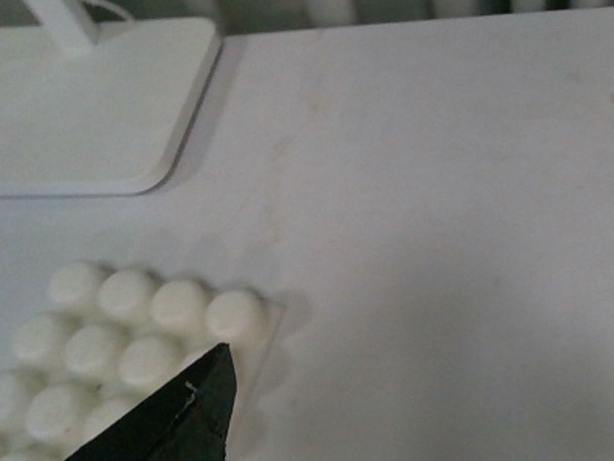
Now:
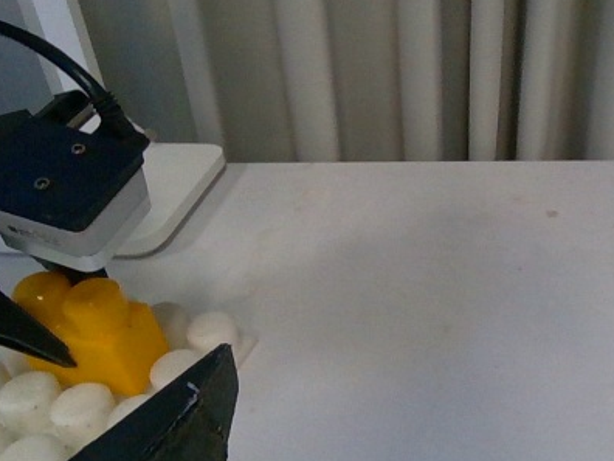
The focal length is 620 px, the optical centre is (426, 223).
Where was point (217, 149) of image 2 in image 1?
[208, 25]
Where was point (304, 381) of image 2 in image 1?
[343, 361]
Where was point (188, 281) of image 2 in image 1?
[202, 224]
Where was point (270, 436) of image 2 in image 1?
[314, 438]
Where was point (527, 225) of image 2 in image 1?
[587, 116]
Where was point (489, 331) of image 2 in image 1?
[545, 283]
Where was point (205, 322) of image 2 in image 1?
[225, 307]
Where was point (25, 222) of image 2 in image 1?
moved
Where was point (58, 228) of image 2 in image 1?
moved
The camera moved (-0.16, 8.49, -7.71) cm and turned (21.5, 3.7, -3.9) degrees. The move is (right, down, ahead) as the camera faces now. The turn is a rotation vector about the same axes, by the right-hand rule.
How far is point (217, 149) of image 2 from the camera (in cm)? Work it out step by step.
In image 1: (208, 25)
Lens distortion: small
With the camera's turn undone = (208, 25) rotated by (-21.5, -3.7, 3.9) degrees = (180, 247)
Parallax in y = 247 - 149 = 98 px
Pixels from centre = 247 - 223 = 24 px
Depth = (focal length · move down - pixels from centre · move ahead) / parallax = (620 · 8.49 - 24 · (-7.71)) / 98 = (5263.8 - (-185.04)) / 98 = 5448.84 / 98 = 55.6 cm
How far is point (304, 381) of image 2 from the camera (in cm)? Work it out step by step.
In image 1: (343, 361)
Lens distortion: small
With the camera's turn undone = (343, 361) rotated by (-21.5, -3.7, 3.9) degrees = (263, 636)
Parallax in y = 636 - 381 = 255 px
Pixels from centre = 636 - 223 = 413 px
Depth = (focal length · move down - pixels from centre · move ahead) / parallax = (620 · 8.49 - 413 · (-7.71)) / 255 = (5263.8 - (-3184.23)) / 255 = 8448.03 / 255 = 33.1 cm
